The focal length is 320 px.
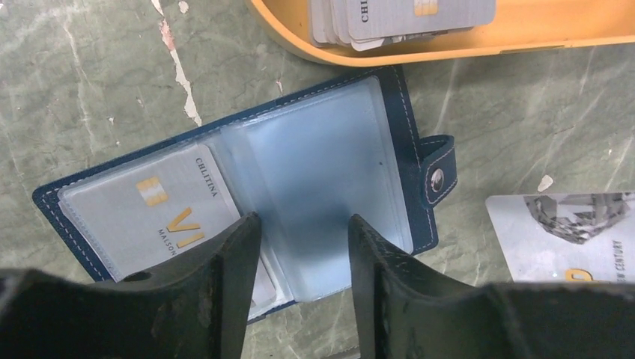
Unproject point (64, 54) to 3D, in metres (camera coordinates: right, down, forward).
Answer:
(-0.092, -0.047, 0.117)

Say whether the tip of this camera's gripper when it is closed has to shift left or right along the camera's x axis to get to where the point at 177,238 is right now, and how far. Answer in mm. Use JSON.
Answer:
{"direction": "left", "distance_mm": 53}

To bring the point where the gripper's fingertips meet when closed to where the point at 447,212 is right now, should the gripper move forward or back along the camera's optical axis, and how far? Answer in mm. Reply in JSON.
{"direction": "forward", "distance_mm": 27}

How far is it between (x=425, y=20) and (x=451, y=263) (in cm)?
13.7

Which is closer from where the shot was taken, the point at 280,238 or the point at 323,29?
the point at 323,29

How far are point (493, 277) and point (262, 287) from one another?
5.63 inches

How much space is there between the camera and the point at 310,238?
15.1cm

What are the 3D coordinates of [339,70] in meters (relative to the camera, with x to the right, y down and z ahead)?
(0.010, -0.048, 0.139)

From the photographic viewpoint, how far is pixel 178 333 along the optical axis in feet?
0.201

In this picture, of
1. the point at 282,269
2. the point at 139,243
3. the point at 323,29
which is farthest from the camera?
the point at 282,269

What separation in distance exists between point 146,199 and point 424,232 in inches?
5.26

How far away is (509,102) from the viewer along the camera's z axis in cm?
16.1

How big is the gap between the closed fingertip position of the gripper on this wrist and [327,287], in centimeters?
4.0

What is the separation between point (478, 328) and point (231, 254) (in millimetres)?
75

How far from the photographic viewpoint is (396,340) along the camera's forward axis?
0.201 ft

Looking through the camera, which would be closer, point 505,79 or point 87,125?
point 87,125

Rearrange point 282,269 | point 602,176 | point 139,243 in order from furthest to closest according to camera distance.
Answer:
point 602,176 → point 282,269 → point 139,243

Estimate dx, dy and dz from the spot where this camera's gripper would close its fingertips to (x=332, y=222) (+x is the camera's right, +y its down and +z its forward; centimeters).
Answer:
(1.3, 0.2, 0.1)

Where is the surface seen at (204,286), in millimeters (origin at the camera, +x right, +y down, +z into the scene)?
(-26, 24, 75)

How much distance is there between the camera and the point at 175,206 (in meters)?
0.133

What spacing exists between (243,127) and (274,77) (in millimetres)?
25

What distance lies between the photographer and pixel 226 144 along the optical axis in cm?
13.3

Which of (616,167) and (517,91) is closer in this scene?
(517,91)

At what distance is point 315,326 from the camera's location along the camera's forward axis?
18.4 centimetres

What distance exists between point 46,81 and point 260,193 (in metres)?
0.089

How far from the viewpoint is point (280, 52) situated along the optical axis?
132 mm

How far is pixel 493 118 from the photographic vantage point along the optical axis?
16.2cm
